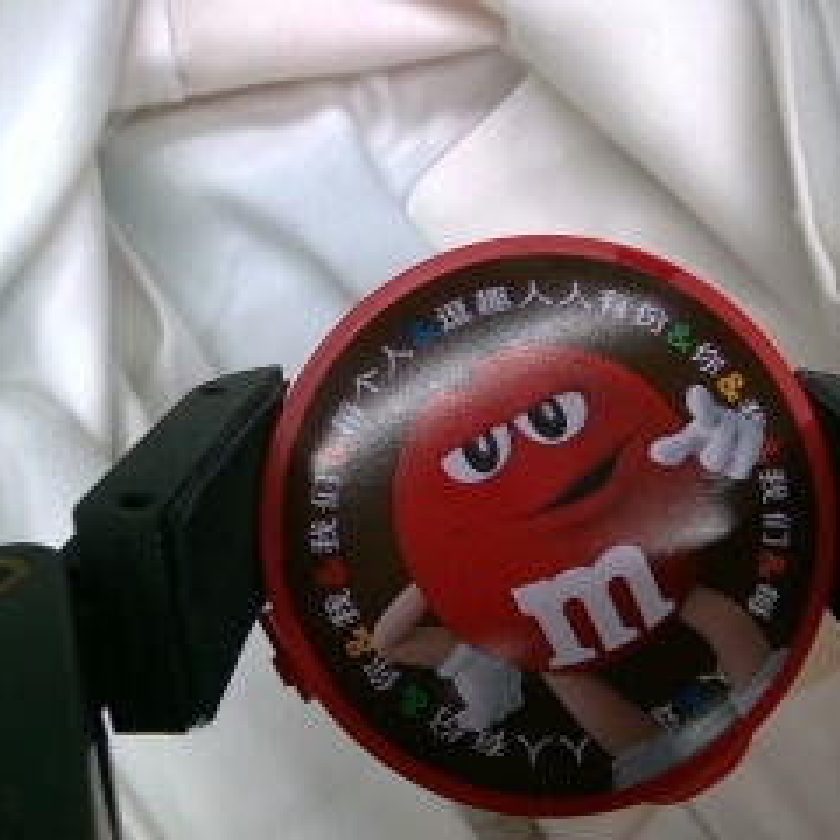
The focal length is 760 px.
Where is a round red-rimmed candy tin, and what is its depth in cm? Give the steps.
Pixel: (551, 519)
Edge pixels: (264, 526), (831, 526)
Size in pixels = 831 - 264 = 567 px
Physical size ~ 6.2 cm
Distance from the camera = focal length * physical size / size in pixels = 760 * 6.2 / 567 = 8.3 cm
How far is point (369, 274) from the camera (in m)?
0.213
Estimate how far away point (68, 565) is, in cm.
7.0
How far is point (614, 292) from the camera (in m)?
0.084
